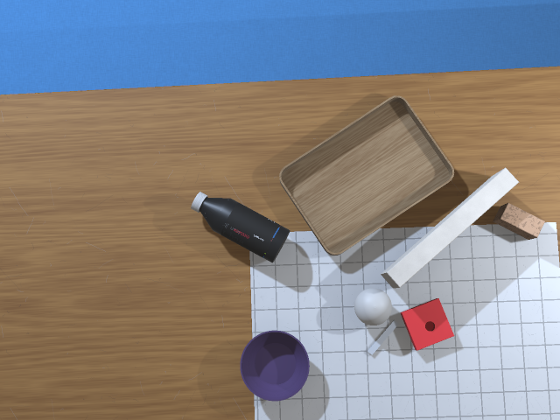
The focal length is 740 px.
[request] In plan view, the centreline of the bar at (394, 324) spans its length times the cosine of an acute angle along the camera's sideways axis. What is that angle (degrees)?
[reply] 48 degrees
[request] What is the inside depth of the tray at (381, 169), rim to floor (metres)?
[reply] 0.025 m
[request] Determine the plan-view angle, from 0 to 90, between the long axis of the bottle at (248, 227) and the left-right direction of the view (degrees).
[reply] 29 degrees
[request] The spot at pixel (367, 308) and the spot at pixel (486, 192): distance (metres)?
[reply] 0.245 m
